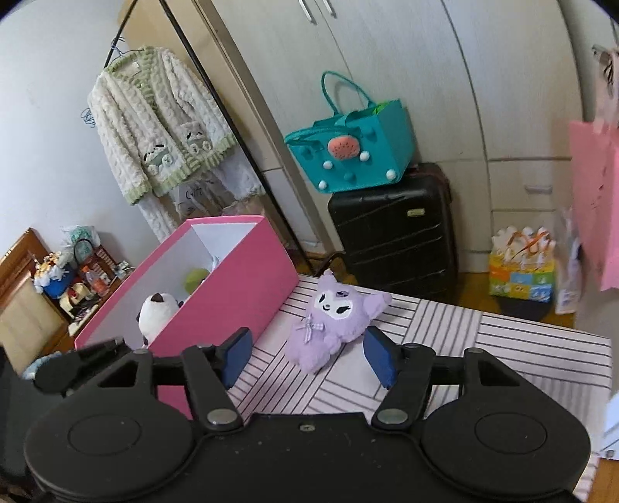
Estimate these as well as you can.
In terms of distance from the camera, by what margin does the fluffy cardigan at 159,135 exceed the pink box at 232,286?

0.636 m

